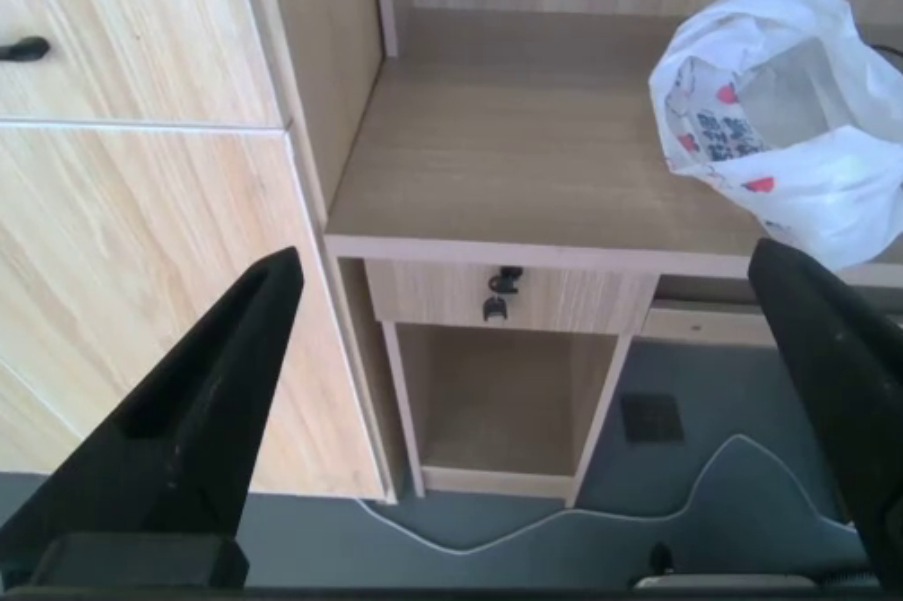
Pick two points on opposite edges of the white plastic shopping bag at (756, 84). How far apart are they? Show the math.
Physical size ≈ 25.1 cm
Edges: (678, 33), (902, 180)
Size in pixels = √((902 - 678)² + (180 - 33)²) = 268 px
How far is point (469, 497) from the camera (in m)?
1.012
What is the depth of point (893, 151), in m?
0.461
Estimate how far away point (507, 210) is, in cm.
53.7
